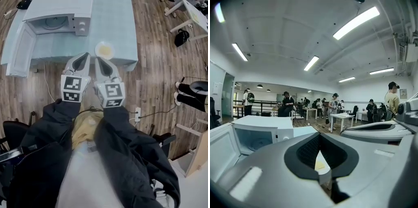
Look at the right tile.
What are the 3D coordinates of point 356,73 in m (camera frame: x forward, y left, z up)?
(3.249, -2.797, 2.058)

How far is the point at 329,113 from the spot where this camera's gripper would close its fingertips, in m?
2.549

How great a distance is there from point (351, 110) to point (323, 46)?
15.559 ft

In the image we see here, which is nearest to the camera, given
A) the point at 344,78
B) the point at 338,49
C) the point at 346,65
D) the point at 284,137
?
the point at 284,137

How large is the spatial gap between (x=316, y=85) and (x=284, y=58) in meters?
2.786

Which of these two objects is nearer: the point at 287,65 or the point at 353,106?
the point at 287,65

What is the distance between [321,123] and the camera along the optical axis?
3.410 meters

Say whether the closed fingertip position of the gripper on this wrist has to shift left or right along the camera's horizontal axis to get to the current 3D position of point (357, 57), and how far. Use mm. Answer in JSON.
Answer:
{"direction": "right", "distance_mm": 2018}

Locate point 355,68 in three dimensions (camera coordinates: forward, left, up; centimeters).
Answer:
(280.9, -239.2, 213.2)

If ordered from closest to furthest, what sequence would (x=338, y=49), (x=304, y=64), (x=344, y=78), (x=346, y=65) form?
(x=338, y=49)
(x=346, y=65)
(x=304, y=64)
(x=344, y=78)

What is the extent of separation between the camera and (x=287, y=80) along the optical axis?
11.799 feet

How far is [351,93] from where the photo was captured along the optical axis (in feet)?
14.666

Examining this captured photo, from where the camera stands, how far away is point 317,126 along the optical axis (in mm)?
2885

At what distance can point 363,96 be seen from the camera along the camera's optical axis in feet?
11.992

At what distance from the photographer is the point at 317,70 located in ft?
12.492

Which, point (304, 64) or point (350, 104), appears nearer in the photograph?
point (304, 64)

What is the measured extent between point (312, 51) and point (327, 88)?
3126mm

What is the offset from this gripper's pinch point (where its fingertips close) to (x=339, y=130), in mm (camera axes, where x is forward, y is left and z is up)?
(2340, -1088, -1141)

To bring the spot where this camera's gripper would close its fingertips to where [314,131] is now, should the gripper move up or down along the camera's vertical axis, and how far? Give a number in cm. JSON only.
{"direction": "down", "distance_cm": 36.1}

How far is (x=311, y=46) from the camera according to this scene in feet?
6.788

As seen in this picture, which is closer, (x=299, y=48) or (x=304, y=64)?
(x=299, y=48)

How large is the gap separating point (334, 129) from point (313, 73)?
400.1cm

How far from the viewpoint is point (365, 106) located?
3.539 m

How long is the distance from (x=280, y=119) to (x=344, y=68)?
4.081m

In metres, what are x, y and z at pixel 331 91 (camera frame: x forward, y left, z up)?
(5.152, -1.505, 1.057)

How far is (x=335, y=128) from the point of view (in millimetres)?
2735

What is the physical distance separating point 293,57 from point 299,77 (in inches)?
54.45
